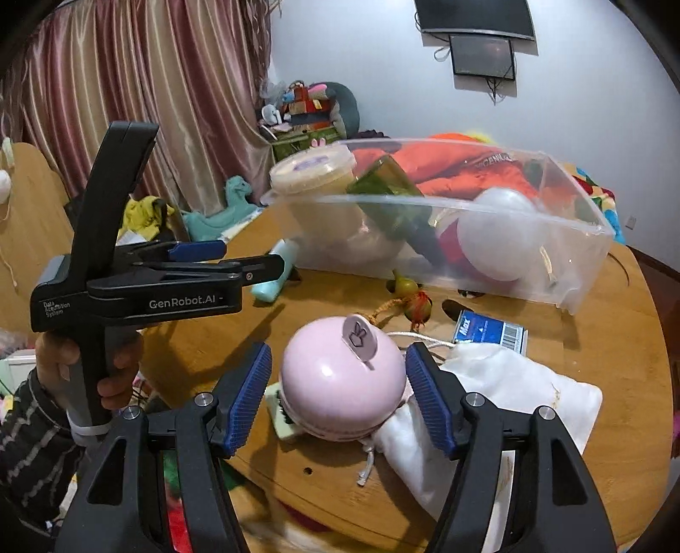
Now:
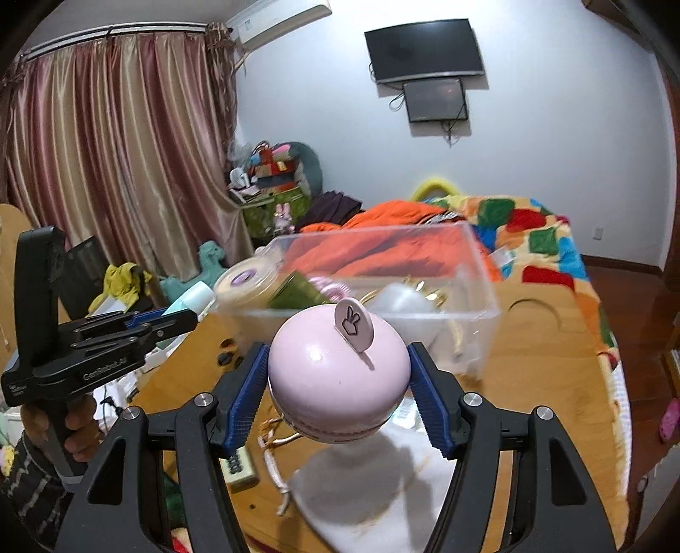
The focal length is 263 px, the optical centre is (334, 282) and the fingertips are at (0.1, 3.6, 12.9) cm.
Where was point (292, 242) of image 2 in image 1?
[357, 145]
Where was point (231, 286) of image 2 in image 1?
[295, 171]
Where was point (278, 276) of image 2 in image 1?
[356, 165]
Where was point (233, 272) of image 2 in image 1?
[296, 161]
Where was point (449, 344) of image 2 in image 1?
[542, 272]
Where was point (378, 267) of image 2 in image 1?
[446, 190]
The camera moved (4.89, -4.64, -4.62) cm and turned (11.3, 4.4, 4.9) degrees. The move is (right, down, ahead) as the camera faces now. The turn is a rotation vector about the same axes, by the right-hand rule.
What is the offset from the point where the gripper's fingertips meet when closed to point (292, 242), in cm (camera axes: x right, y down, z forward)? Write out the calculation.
In image 1: (357, 145)
Lens distortion: too large to triangulate
Estimated depth ~ 35.6 cm
Right of the camera = (x - centre x) * depth / focal length = (292 - 334) * 35.6 / 263 = -5.7 cm
Down from the camera = (y - centre y) * depth / focal length = (242 - 282) * 35.6 / 263 = -5.4 cm
Offset = (right, down, depth) - fingertips = (-5.7, -5.4, 35.6) - (0.1, 3.6, 12.9) = (-5.8, -9.0, 22.7) cm
Between the fingers? no
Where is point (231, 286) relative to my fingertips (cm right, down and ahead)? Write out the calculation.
In image 1: (295, 171)
Lens distortion: too large to triangulate
Estimated depth ~ 23.6 cm
Right of the camera ~ -9.7 cm
Down from the camera ~ 0.3 cm
Offset = (right, down, depth) - fingertips = (-9.7, 0.3, 23.6) - (0.1, 3.6, 12.9) = (-9.8, -3.3, 10.7) cm
Between the fingers? no
